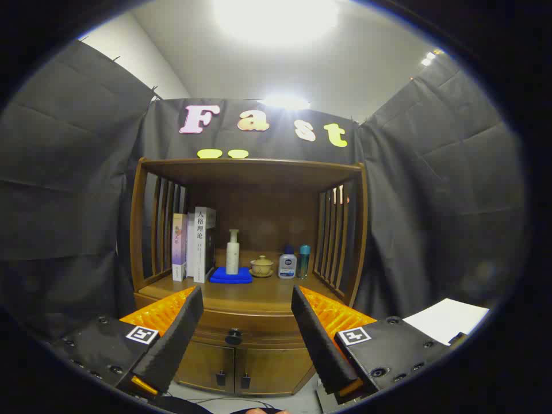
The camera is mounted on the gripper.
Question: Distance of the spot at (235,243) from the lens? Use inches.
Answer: 24.2 in.

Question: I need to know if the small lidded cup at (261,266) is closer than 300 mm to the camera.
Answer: No.

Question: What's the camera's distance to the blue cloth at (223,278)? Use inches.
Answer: 21.1 in.

